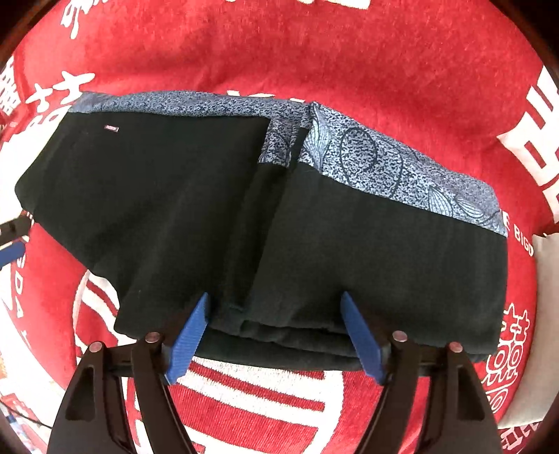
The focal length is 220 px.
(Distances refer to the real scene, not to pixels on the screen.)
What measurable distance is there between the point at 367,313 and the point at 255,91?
246 millimetres

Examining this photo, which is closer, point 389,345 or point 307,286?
point 389,345

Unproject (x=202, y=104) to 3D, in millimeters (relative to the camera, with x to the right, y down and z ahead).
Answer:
(-64, -117, 155)

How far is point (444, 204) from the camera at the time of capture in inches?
4.39

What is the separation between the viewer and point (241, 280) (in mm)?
109

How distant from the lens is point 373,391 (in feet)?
0.387

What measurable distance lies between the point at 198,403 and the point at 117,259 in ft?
0.403

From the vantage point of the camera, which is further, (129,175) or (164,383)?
(129,175)

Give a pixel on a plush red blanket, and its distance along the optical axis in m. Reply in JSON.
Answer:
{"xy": [314, 63], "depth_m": 0.167}

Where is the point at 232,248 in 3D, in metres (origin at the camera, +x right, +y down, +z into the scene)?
(-0.024, 0.006, 0.117)

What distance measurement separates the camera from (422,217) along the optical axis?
0.376 feet

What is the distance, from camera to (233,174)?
0.134m

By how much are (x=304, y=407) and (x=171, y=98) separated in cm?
28.7

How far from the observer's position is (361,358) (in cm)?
7.7

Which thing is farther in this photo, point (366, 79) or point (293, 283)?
point (366, 79)

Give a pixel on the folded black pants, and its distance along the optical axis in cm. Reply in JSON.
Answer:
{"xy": [217, 210], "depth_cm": 12.8}

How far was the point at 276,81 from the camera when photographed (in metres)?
0.202

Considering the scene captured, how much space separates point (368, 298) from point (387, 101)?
0.697 feet

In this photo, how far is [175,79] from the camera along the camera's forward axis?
0.688 feet
